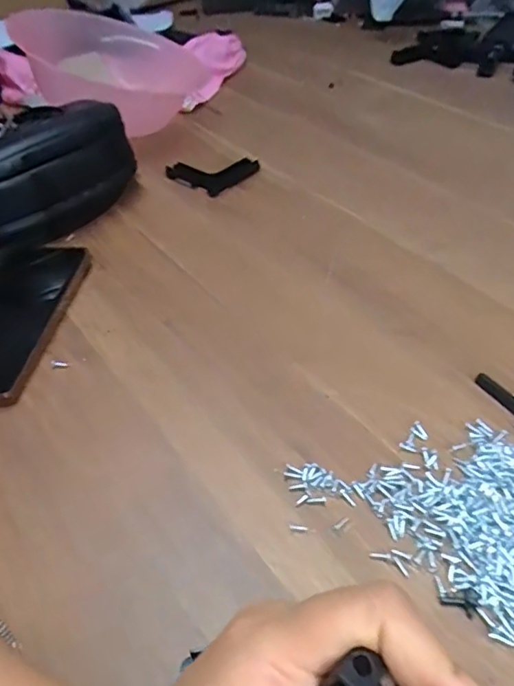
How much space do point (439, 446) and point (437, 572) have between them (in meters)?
0.076

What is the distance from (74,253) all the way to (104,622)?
32.1 cm

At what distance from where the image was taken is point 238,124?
27.98 inches

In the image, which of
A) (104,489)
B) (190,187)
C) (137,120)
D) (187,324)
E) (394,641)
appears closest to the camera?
(394,641)

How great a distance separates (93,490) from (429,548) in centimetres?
18.8

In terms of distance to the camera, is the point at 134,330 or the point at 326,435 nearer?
the point at 326,435

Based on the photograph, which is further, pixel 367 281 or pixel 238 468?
pixel 367 281

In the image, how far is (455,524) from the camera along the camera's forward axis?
28.1cm

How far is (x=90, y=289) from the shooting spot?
0.433m

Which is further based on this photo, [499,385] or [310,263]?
[310,263]

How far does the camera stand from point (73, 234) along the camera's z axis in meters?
0.486

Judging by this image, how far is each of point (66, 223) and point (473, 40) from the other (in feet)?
2.234

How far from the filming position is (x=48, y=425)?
343 mm

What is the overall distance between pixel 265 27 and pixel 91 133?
56.2cm

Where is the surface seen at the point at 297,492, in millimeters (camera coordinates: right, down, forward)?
(23, 85, 303)

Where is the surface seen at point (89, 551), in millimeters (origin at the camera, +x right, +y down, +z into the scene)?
(-89, 111, 283)

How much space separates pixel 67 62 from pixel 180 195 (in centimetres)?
26.1

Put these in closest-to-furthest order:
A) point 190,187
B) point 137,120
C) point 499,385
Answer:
point 499,385 → point 190,187 → point 137,120

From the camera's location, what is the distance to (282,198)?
538 millimetres

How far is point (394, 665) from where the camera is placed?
0.131 m

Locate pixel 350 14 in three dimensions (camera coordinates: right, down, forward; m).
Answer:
(0.166, -0.580, 0.943)

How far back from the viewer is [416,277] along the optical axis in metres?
0.428

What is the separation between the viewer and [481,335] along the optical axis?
381 millimetres
